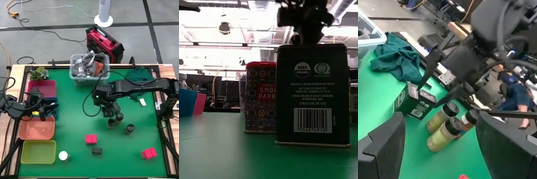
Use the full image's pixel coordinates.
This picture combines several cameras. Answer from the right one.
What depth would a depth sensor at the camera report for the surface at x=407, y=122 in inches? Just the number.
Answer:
19.2
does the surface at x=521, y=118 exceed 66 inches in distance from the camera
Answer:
No.
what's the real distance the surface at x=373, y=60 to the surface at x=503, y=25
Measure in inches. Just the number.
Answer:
17.3
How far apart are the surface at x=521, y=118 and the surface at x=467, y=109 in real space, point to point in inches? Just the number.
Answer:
8.1
